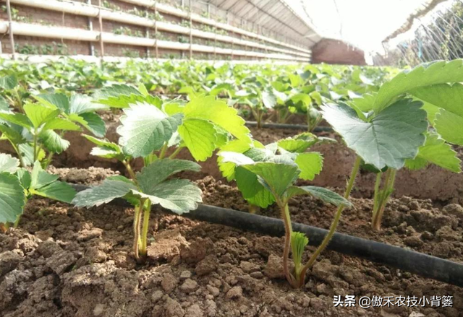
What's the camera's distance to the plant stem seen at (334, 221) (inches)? The camera sees the plant stem seen at (334, 221) at a depth of 19.6 in.
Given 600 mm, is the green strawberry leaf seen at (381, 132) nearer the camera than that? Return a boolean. true
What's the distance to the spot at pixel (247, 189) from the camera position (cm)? The spot at pixel (247, 189) sits 53.1 cm from the camera.
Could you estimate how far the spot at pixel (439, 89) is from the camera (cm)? From where the picture was taken, the spot at pixel (439, 89) is about 44.5 cm away.
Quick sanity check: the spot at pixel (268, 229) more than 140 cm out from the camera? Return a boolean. false
